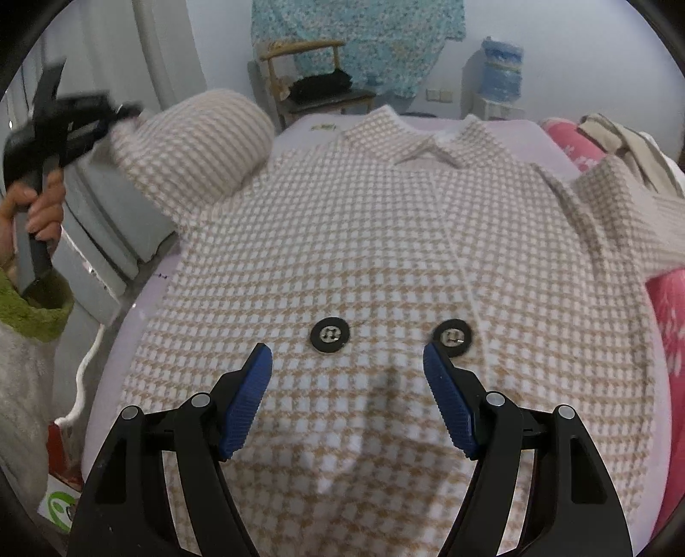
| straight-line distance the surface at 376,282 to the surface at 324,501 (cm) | 15 |
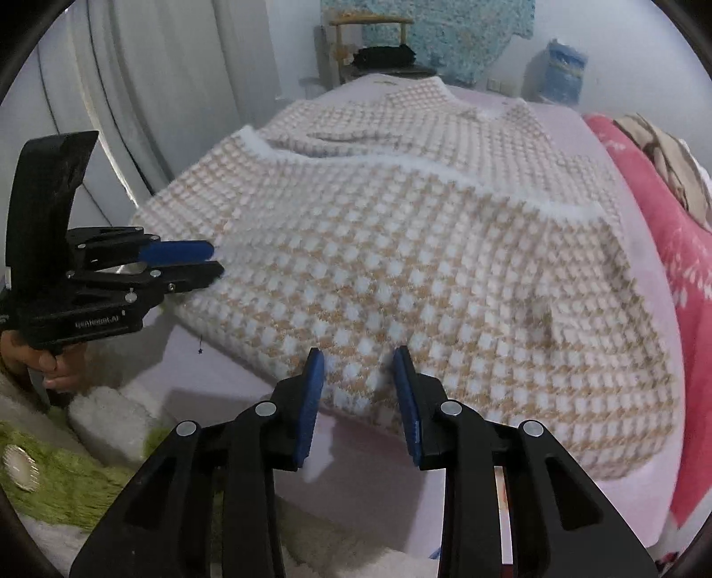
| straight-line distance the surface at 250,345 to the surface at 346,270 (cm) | 7 |
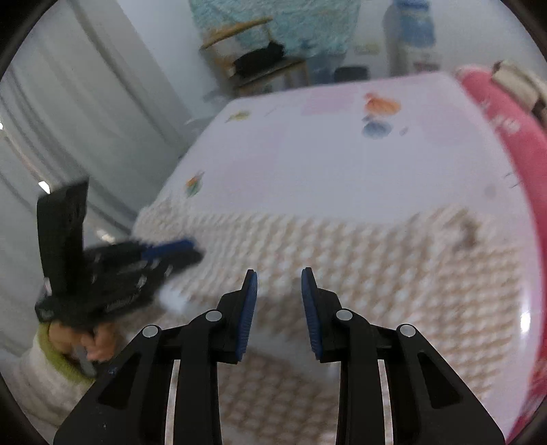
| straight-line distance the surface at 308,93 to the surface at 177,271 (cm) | 40 |
